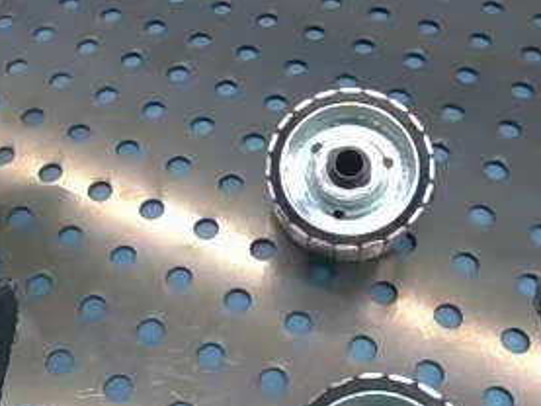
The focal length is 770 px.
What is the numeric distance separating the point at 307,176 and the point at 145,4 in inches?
4.00

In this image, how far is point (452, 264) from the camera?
209 mm

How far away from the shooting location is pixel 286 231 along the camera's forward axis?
21.2 centimetres

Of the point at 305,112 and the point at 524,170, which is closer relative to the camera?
the point at 305,112

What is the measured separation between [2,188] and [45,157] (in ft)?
0.051

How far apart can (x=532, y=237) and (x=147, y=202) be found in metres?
0.105

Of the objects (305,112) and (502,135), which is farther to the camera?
(502,135)

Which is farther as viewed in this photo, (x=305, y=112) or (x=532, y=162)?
(x=532, y=162)

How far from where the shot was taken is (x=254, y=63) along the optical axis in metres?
0.246

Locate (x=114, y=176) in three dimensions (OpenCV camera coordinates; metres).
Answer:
(-0.045, -0.008, 0.219)

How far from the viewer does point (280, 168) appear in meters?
0.191

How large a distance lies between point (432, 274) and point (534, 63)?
86mm

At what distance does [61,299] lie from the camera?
7.74 inches

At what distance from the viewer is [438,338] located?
0.197 meters

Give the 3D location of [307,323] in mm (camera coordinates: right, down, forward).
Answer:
(9, 31, 198)

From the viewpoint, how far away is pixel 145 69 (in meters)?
0.243

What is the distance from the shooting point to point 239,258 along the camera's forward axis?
0.677ft

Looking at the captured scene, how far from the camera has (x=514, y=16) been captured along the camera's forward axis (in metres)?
0.262

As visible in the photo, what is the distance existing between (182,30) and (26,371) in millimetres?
123

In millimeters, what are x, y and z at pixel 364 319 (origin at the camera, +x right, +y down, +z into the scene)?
(23, 29, 199)

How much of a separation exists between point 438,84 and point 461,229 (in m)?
0.052
